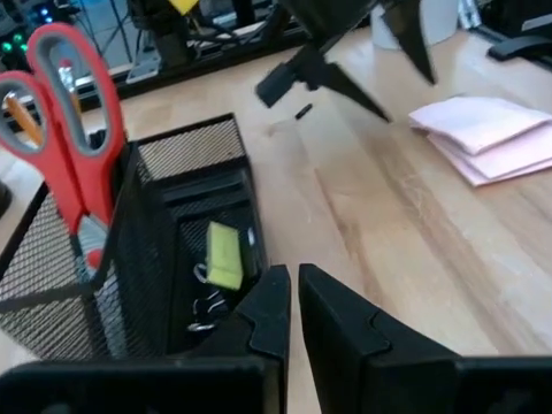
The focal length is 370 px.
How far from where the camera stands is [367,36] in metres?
0.508

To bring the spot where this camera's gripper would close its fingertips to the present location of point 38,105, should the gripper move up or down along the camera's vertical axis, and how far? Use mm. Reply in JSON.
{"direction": "up", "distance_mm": 71}

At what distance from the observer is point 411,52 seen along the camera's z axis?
0.299 meters

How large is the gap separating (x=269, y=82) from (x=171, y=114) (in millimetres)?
224

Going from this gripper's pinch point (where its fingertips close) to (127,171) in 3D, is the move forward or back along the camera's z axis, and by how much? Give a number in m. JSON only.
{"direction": "forward", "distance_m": 0.079}

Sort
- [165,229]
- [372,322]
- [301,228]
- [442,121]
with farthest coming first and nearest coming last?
[442,121] > [301,228] > [165,229] > [372,322]

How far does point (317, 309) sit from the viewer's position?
83 mm

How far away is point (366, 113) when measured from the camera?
364 mm

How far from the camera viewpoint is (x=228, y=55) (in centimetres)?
53.2

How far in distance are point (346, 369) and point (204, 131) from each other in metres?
0.276

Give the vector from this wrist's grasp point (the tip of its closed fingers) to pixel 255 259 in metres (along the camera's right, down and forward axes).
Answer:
(-0.016, 0.012, 0.116)

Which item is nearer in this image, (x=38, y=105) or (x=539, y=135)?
(x=38, y=105)

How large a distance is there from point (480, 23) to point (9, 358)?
56.4 centimetres

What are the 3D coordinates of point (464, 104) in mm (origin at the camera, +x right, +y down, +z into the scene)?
(161, -88, 329)

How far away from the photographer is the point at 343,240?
0.821 feet

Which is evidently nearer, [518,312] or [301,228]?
[518,312]

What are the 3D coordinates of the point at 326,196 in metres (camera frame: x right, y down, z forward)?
(0.038, -0.008, 0.288)

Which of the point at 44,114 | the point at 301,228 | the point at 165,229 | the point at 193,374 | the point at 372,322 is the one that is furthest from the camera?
the point at 301,228

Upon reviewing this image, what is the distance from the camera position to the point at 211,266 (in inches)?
8.36

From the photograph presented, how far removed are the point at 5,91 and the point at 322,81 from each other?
8.33 inches

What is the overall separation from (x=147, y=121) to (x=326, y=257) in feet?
1.091

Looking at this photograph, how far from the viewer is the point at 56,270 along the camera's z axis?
178mm

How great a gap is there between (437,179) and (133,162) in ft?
0.680

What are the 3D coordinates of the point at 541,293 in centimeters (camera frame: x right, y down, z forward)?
(13.5, 4.4, 19.6)

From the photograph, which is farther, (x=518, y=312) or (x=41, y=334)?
(x=518, y=312)

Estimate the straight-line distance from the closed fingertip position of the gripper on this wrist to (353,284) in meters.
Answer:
0.124

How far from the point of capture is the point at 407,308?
20.5 centimetres
